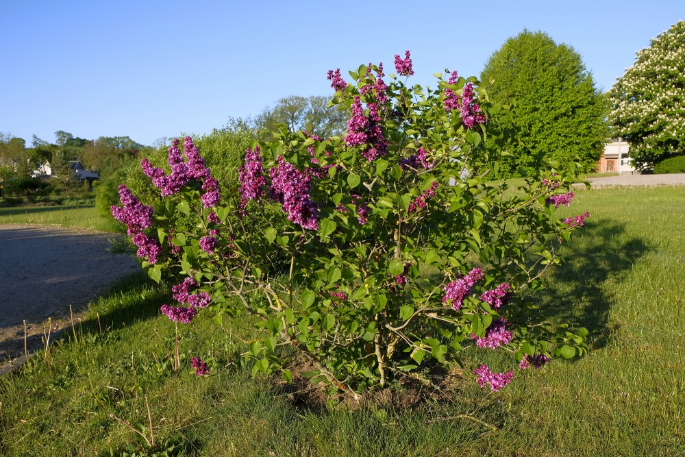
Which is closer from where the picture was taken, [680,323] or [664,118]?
[680,323]

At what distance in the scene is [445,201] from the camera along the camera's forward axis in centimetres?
285

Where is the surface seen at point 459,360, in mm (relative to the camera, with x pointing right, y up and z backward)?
(910, -1024, -3799)

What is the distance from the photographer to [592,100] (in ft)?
109

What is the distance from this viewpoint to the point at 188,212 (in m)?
2.62

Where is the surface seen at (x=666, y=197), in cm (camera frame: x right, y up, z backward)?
(1163, 111, -1753)

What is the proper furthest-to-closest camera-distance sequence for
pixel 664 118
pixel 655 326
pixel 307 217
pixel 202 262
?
pixel 664 118 → pixel 655 326 → pixel 202 262 → pixel 307 217

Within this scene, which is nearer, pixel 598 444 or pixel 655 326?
pixel 598 444

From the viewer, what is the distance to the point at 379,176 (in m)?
2.97

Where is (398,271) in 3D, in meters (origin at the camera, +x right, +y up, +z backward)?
(0.27, -0.21, -2.40)

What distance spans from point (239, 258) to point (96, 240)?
12.2m

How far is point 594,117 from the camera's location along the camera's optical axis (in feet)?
110

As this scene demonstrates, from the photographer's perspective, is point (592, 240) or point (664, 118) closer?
point (592, 240)

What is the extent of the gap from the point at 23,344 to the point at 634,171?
1767 inches

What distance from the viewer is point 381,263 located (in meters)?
2.97

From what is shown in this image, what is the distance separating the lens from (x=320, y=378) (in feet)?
10.7

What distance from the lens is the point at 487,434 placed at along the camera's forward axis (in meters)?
3.02

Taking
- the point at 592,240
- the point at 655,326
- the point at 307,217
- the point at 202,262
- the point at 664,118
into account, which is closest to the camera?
the point at 307,217

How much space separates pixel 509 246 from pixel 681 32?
126 feet

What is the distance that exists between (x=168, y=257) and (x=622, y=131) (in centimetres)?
3774

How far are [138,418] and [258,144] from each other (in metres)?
2.21

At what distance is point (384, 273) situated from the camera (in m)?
2.78

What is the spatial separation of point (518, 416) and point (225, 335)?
9.50ft
